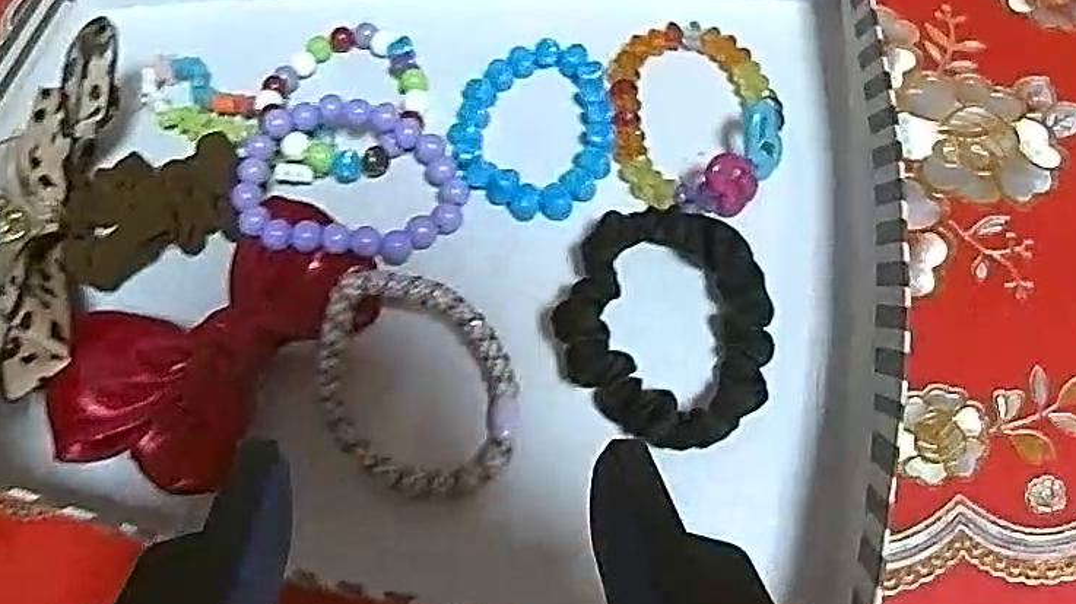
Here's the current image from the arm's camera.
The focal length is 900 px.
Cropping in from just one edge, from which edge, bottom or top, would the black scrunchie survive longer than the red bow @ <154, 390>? Bottom
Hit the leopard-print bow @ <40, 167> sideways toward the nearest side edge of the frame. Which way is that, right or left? Left
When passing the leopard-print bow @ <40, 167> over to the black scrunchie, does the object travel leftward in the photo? No
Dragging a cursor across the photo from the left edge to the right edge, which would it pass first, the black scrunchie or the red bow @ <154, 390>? The red bow
